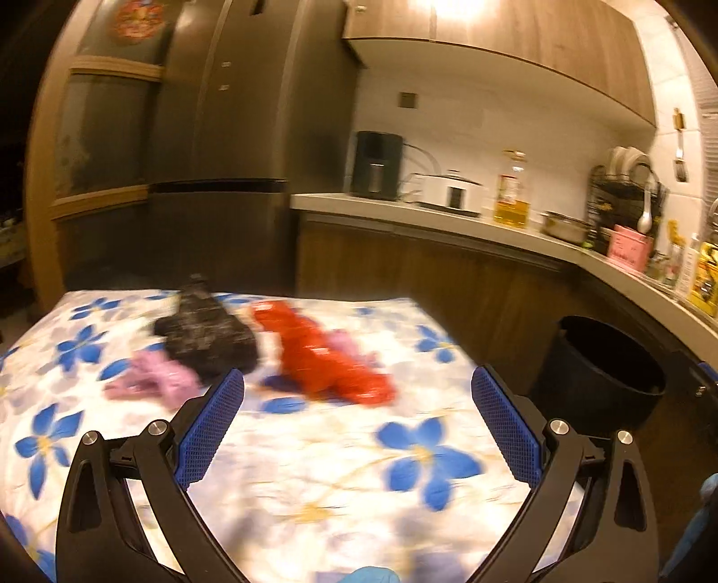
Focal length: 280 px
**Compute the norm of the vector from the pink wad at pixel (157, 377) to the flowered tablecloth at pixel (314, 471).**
Approximately 158 mm.

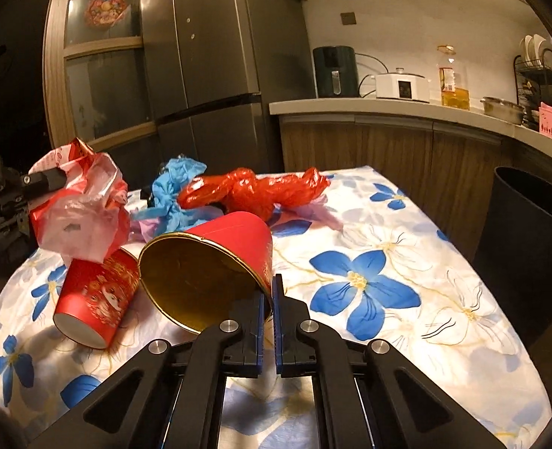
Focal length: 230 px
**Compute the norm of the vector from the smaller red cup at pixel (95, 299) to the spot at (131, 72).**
Approximately 1456 mm.

